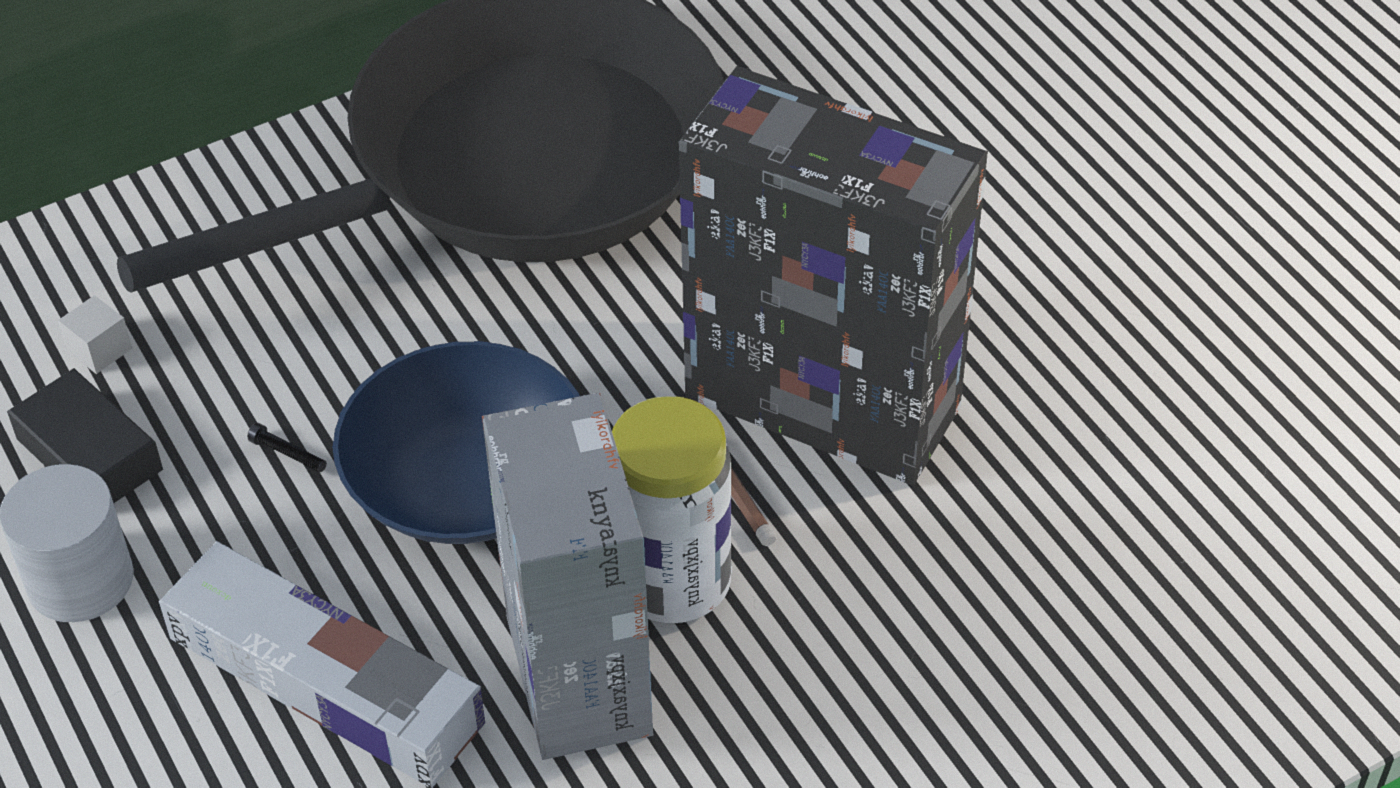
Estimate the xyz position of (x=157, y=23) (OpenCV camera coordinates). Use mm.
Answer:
(-396, -270, 1775)

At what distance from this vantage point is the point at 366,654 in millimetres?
1275

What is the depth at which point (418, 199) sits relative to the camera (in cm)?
154.1

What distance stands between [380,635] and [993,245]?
1.558 feet

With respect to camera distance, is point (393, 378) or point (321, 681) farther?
point (393, 378)

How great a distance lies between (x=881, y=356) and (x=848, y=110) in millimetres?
135

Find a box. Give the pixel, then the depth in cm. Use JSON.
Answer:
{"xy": [324, 663], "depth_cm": 127.1}

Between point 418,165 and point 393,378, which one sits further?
point 418,165

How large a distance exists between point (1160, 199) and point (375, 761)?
61.9cm

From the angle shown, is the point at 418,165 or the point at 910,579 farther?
the point at 418,165

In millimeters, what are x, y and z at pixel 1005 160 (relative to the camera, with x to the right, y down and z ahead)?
(197, -150, 1564)

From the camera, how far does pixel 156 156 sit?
1859 mm

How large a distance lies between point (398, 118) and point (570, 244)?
17.8cm

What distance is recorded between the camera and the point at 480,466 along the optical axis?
1398 mm

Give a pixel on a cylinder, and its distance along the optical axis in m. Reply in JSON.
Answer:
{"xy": [67, 542], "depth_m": 1.288}

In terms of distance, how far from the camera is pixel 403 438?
140.6 cm

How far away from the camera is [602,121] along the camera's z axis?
1.59 meters

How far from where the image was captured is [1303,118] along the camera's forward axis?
1586mm

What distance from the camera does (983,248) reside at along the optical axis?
1.51 metres
